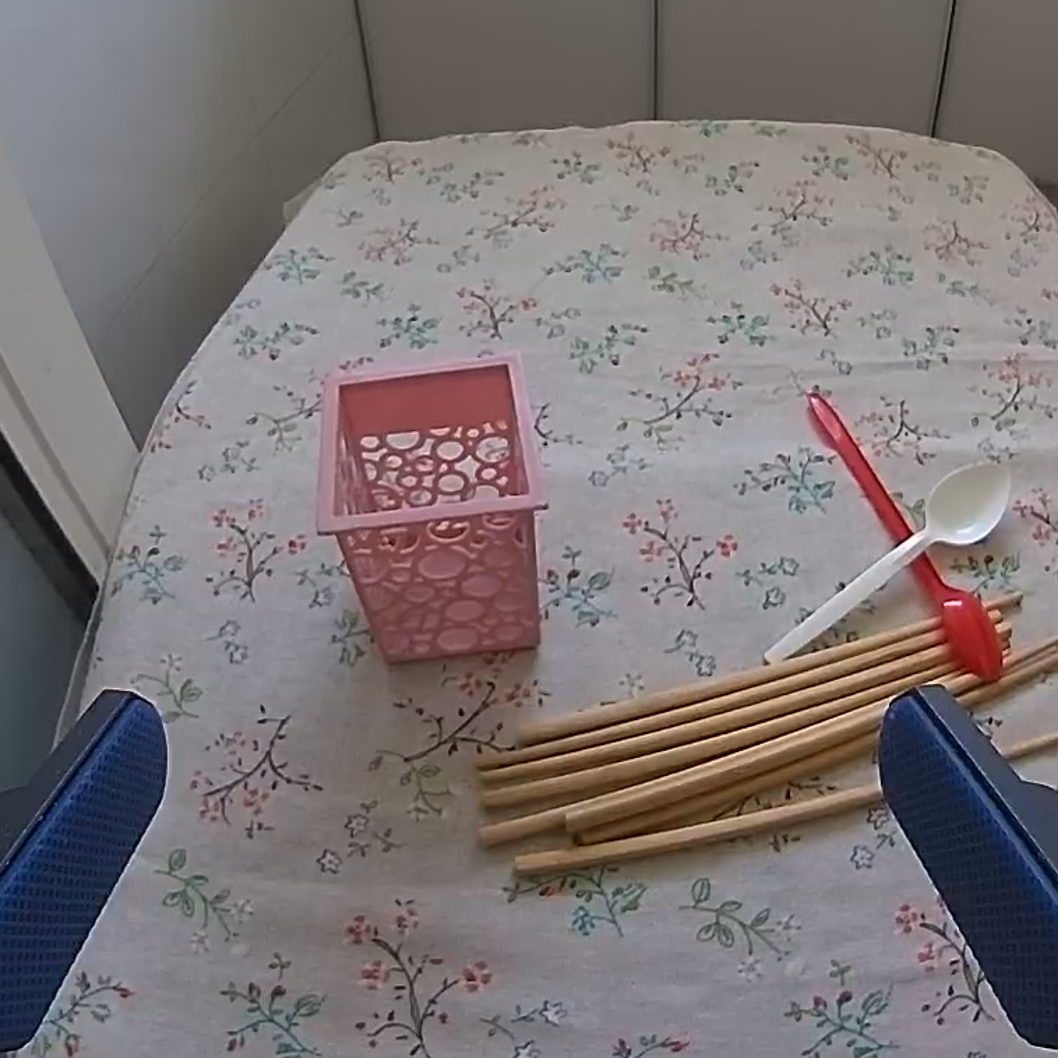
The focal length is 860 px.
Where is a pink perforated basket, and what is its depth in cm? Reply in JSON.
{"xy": [431, 554], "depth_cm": 30.3}
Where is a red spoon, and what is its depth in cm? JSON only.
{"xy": [966, 624], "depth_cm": 33.2}
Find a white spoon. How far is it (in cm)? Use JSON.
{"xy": [966, 504], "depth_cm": 39.0}
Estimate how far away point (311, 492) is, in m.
0.426
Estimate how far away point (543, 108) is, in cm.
113.2
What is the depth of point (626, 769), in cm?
31.3
